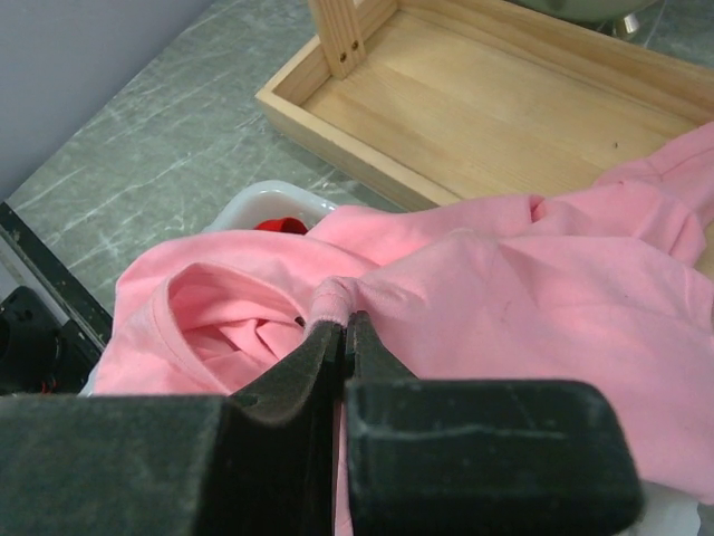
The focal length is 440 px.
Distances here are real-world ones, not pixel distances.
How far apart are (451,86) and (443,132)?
0.204ft

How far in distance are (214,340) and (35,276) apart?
399 millimetres

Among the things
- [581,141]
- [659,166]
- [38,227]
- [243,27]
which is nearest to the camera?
[659,166]

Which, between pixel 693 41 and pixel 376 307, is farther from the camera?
pixel 693 41

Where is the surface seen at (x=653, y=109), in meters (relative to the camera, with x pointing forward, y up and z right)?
(0.412, 0.147, 0.273)

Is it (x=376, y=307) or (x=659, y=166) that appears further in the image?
(x=659, y=166)

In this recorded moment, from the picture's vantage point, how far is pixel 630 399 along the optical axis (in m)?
0.217

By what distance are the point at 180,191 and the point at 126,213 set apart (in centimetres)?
7.0

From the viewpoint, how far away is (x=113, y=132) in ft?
1.891

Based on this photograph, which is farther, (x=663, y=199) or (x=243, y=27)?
(x=243, y=27)

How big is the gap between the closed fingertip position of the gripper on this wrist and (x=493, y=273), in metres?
0.106

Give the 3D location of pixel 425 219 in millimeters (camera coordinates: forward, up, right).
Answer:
(299, 31, 41)

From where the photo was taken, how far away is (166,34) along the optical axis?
64.8cm

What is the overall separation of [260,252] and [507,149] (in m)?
0.281

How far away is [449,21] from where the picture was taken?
0.494 metres

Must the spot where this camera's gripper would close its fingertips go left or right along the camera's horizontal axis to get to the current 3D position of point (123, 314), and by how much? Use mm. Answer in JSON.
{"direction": "left", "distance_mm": 151}

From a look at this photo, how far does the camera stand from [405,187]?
393mm

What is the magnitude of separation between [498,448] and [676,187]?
38.9cm

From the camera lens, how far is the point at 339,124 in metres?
0.492

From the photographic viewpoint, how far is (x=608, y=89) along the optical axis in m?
0.431

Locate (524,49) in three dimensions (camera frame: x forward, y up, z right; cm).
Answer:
(46.1, 22.8, 16.9)

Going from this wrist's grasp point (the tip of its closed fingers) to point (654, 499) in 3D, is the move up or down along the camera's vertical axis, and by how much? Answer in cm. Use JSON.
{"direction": "down", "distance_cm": 10.4}

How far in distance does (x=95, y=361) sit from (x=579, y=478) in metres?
0.503

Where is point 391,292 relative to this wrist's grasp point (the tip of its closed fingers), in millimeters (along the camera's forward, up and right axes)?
(33, 6, 14)

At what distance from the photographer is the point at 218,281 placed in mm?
241

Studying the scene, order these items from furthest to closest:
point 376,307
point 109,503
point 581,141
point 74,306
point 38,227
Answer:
1. point 38,227
2. point 74,306
3. point 581,141
4. point 376,307
5. point 109,503

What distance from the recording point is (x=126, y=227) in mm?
504
